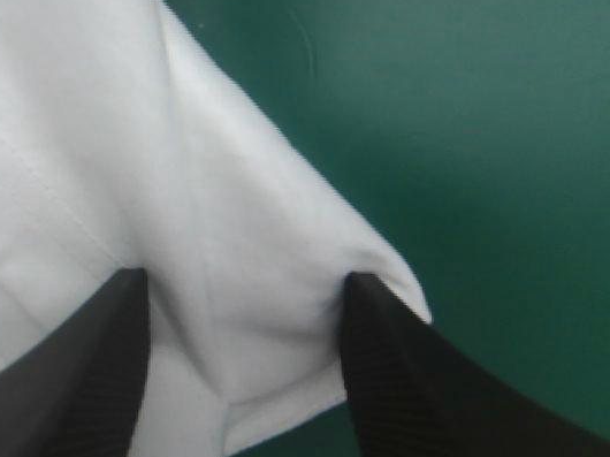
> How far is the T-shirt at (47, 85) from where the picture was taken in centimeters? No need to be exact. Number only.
10
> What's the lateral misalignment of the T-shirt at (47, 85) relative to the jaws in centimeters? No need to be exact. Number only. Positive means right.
-4
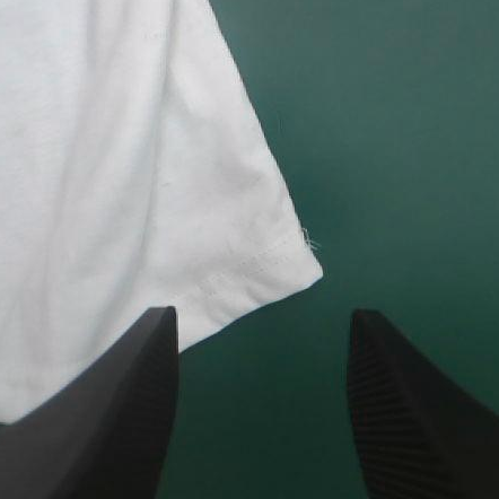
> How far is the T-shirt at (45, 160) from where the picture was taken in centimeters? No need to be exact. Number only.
22
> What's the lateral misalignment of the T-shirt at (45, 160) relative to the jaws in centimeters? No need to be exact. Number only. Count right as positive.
-9
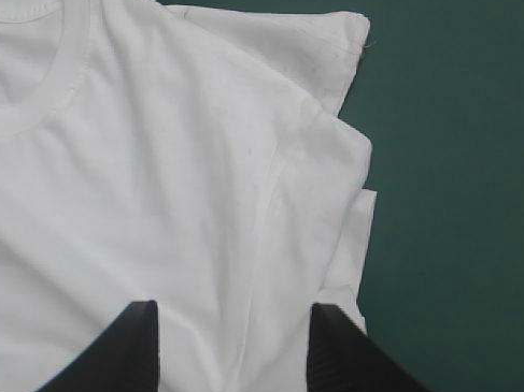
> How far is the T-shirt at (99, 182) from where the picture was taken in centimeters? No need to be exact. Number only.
35
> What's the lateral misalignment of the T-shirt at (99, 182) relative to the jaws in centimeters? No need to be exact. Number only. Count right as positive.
-9
